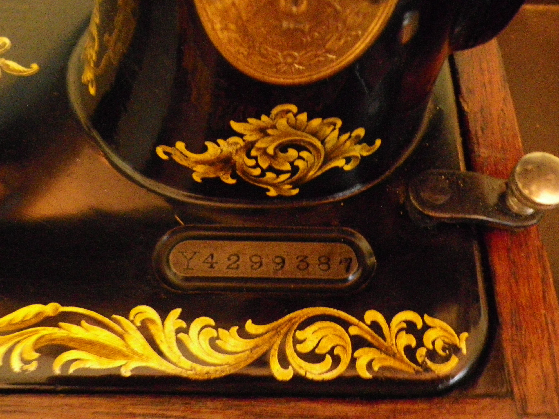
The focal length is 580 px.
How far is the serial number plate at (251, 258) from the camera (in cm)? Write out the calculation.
Endpoints: (153, 258), (376, 259)
Actual span ≈ 5.0 cm
Span in pixels = √((376 − 153)² + (259 − 258)²) = 223 px
Depth = focal length × actual span / span in pixels = 580 × 5.0 / 223 = 13.0 cm
